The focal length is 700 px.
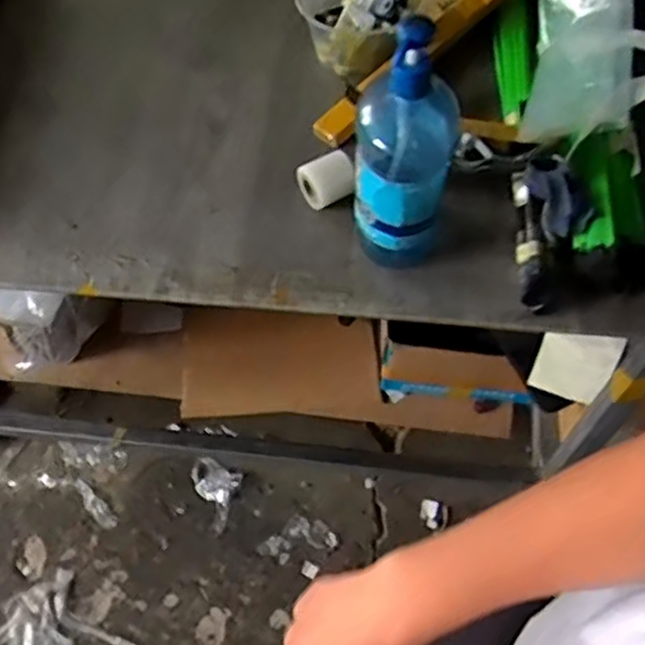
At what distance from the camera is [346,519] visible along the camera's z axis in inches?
52.28

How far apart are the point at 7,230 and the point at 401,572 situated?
60.6 cm

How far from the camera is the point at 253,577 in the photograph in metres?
1.289

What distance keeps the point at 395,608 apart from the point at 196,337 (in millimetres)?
991

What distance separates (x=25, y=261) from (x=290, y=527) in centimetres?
77.7

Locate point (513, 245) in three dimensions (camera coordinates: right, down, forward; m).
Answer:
(0.201, -0.082, 0.744)

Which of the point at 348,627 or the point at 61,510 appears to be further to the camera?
the point at 61,510

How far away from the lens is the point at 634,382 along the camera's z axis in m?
0.855

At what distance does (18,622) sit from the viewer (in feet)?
4.031

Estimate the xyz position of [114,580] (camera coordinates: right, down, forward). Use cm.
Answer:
(-38.7, 47.8, 127.6)

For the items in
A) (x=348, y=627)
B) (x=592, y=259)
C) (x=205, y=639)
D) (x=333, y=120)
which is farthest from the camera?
(x=205, y=639)

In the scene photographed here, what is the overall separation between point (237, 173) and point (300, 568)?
31.21 inches

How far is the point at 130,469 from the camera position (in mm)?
1384

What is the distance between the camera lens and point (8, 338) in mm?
1245

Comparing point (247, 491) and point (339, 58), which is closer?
point (339, 58)

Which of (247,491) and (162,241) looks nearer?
(162,241)

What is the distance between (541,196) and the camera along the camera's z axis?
28.66 inches

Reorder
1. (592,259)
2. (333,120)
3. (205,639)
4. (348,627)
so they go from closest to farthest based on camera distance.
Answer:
(348,627), (592,259), (333,120), (205,639)

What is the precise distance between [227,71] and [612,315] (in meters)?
0.568

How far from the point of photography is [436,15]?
922mm

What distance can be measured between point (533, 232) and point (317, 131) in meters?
0.282

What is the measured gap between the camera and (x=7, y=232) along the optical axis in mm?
787

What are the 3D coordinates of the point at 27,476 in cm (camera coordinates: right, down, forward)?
(-59.6, 31.2, 138.1)
